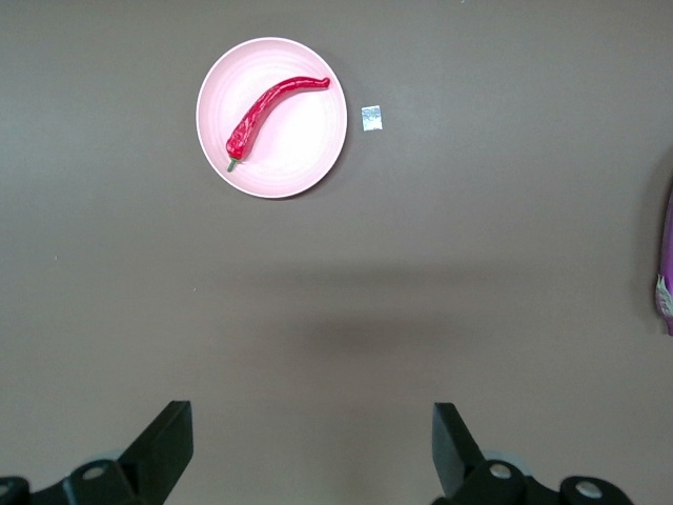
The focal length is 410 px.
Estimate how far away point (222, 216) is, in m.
0.573
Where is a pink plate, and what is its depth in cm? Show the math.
Pixel: (298, 146)
Edge pixels: (271, 38), (271, 197)
Size in the image = 197 - 38 = 159 px
Actual size ~ 19.8 cm
Distance from the camera = focal length * actual size / size in the image = 410 * 19.8 / 159 = 51.1 cm
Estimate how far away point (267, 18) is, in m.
0.523
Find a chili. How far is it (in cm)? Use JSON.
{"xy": [239, 144], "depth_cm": 52.8}
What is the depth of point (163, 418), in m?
0.134
